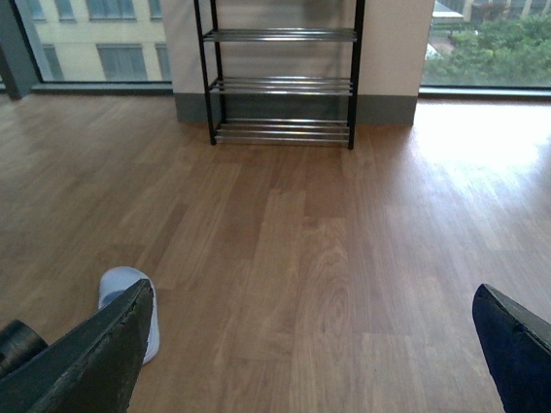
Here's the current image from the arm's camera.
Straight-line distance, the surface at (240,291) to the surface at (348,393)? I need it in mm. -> 288 millimeters or so.
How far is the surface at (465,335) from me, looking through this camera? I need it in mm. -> Its depth is about 680 millimeters.
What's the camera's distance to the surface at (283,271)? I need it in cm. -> The camera is 83 centimeters from the surface at (283,271).
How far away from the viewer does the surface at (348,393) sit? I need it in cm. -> Somewhere near 60 centimeters.
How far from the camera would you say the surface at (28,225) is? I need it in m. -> Close to 0.98 meters.
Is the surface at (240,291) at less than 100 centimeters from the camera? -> Yes.
